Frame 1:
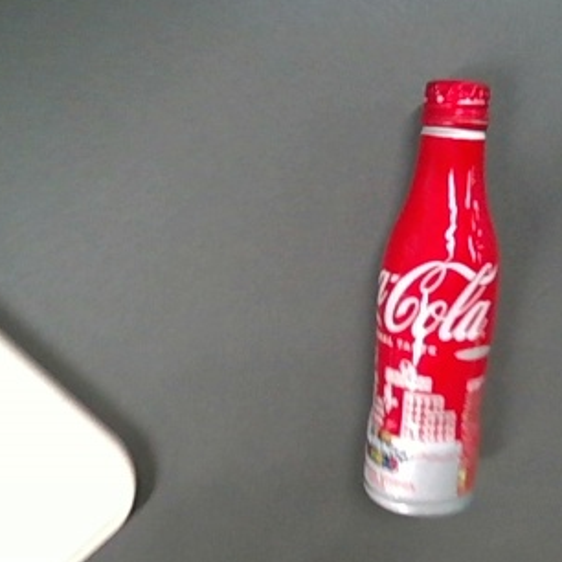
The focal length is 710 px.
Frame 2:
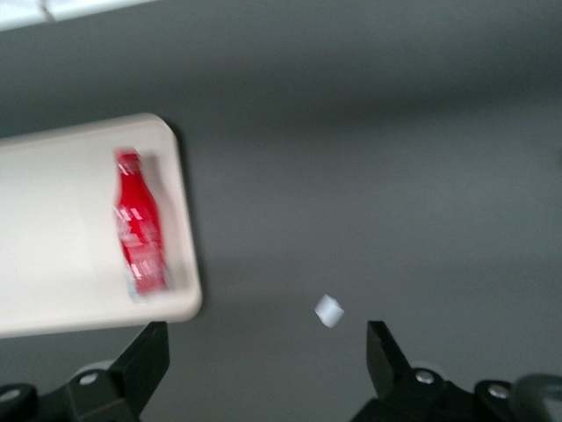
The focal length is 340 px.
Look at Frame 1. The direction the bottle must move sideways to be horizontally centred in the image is left.
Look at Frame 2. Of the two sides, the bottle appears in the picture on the left.
